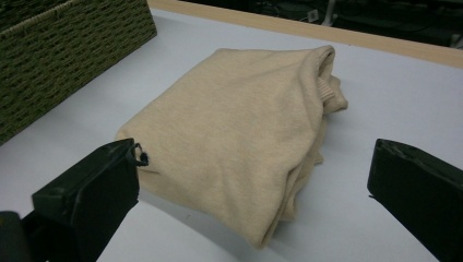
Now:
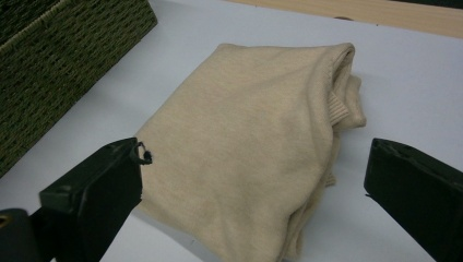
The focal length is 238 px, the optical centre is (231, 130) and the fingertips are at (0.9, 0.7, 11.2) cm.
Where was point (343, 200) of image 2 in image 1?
[331, 177]
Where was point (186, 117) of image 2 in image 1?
[188, 98]
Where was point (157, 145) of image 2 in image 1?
[162, 119]
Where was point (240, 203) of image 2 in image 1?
[241, 166]
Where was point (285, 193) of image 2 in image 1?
[282, 158]
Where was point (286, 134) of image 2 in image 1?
[281, 110]
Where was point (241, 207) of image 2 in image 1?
[242, 170]
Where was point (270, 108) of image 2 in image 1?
[266, 91]
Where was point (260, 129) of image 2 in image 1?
[258, 107]
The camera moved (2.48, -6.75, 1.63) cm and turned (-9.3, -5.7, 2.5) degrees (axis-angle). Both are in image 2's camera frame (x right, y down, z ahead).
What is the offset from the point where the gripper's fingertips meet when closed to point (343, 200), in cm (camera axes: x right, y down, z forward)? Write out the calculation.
In image 1: (331, 177)
Lens distortion: small
With the camera's turn undone = (331, 177) rotated by (9.3, 5.7, -2.5) degrees = (359, 134)
Disparity in y = 134 − 200 = -66 px
Pixels from centre = 134 − 130 = 4 px
Depth = (focal length × move down − pixels from centre × move ahead) / disparity = (238 × (-6.75) − 4 × 1.63) / (-66) = (-1606.5 − 6.52) / (-66) = -1613.02 / (-66) = 24.4 cm
Right of the camera = (x − centre x) × depth / focal length = (343 − 231) × 24.4 / 238 = 11.5 cm
Down from the camera = (y − centre y) × depth / focal length = (200 − 130) × 24.4 / 238 = 7.2 cm
Offset = (right, down, depth) − fingertips = (11.5, 7.2, 24.4) − (0.9, 0.7, 11.2) = (10.6, 6.5, 13.2) cm
Is that point where the fingertips would close? no
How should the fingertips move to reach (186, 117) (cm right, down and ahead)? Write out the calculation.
In image 1: (188, 98)
Lens distortion: small
With the camera's turn undone = (188, 98) rotated by (9.3, 5.7, -2.5) degrees = (209, 60)
Disparity in y = 60 − 117 = -57 px
Pixels from centre = 60 − 130 = -70 px
Depth = (focal length × move down − pixels from centre × move ahead) / disparity = (238 × (-6.75) − (-70) × 1.63) / (-57) = (-1606.5 − (-114.1)) / (-57) = -1492.4 / (-57) = 26.2 cm
Right of the camera = (x − centre x) × depth / focal length = (186 − 231) × 26.2 / 238 = -5.0 cm
Down from the camera = (y − centre y) × depth / focal length = (117 − 130) × 26.2 / 238 = -1.4 cm
Offset = (right, down, depth) − fingertips = (-5.0, -1.4, 26.2) − (0.9, 0.7, 11.2) = (-5.9, -2.1, 15.0) cm
Is that point where the fingertips would close? no
